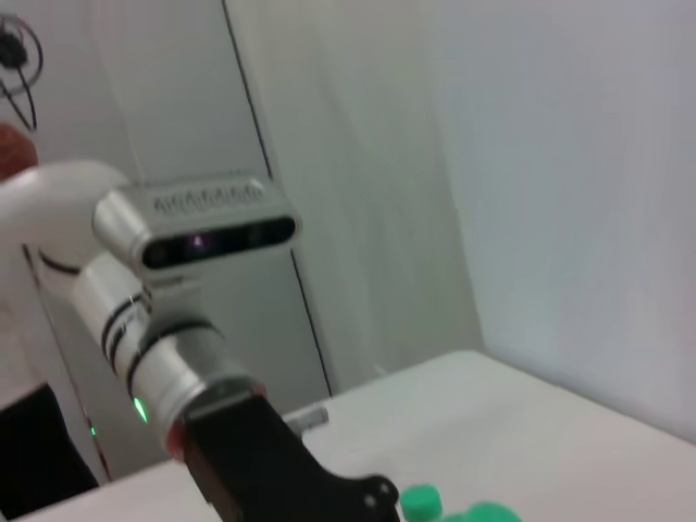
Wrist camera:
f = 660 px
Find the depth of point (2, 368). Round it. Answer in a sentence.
It's roughly 125 cm from the lens.
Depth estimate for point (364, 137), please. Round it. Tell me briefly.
125 cm or so.
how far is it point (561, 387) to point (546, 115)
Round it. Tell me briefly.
Approximately 30 cm.
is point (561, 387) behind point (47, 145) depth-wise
nope
